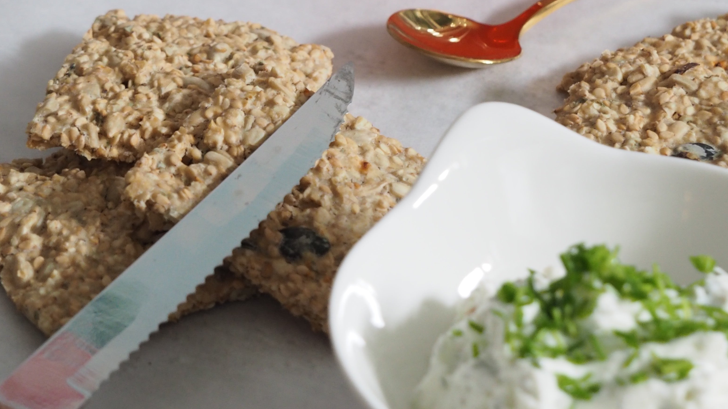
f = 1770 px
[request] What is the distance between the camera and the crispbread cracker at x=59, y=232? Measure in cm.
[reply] 40.8 centimetres or so.
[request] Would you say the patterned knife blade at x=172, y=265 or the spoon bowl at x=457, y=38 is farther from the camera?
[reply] The spoon bowl lies farther out.
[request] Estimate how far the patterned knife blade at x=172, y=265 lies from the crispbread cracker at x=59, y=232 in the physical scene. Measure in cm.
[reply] About 3.4 centimetres apart.
